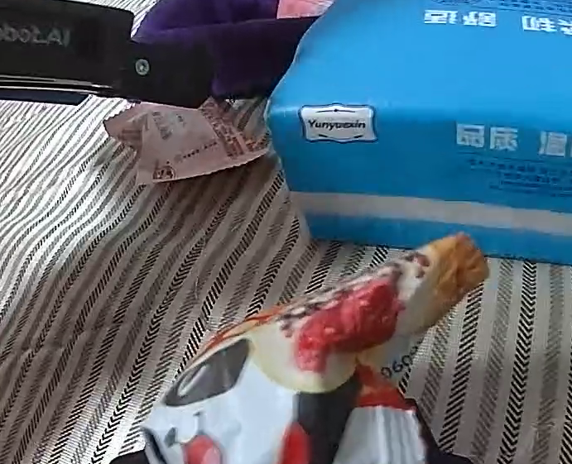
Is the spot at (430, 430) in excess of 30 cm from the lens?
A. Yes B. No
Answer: B. No
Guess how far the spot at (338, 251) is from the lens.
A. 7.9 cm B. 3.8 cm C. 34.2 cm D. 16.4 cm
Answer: D. 16.4 cm
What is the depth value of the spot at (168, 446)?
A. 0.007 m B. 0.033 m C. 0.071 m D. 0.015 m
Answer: C. 0.071 m
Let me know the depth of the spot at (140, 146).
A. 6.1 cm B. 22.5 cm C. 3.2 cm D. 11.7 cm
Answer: B. 22.5 cm
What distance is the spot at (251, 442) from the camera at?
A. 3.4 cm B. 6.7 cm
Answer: B. 6.7 cm
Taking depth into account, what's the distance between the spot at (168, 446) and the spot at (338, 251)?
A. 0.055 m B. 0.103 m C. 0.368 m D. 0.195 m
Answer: B. 0.103 m
